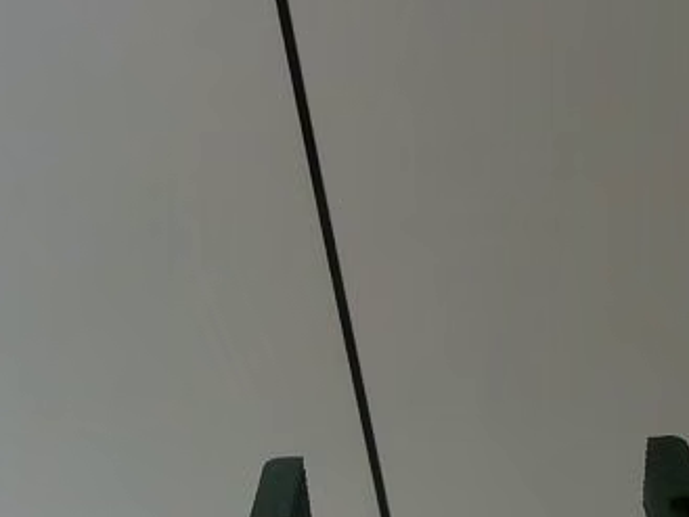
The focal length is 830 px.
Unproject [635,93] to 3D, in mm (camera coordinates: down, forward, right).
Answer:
(-60, 285, 105)

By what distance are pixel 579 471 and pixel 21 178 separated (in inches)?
9.99

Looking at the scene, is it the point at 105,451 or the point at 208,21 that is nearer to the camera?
the point at 208,21

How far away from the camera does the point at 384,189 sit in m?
0.309

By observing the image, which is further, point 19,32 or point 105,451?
point 105,451

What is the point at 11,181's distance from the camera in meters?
0.326

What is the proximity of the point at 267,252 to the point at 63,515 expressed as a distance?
16.2 centimetres

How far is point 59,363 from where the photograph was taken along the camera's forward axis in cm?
35.5

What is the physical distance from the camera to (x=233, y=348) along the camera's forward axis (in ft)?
1.126

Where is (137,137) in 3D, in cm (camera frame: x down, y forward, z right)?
(-4.5, 31.3, -7.5)

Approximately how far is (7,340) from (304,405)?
122 mm

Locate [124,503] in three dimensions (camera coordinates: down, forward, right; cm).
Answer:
(10.8, 38.1, -9.5)

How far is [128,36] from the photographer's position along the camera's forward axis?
299mm

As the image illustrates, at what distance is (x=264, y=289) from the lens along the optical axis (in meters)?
0.331

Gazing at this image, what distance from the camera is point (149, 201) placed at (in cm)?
32.2

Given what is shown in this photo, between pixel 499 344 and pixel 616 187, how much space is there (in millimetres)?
79

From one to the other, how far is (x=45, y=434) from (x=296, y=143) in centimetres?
17.2

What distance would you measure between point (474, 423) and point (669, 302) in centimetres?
9.5

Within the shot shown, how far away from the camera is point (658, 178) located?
294 mm

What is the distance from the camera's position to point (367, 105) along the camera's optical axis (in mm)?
298
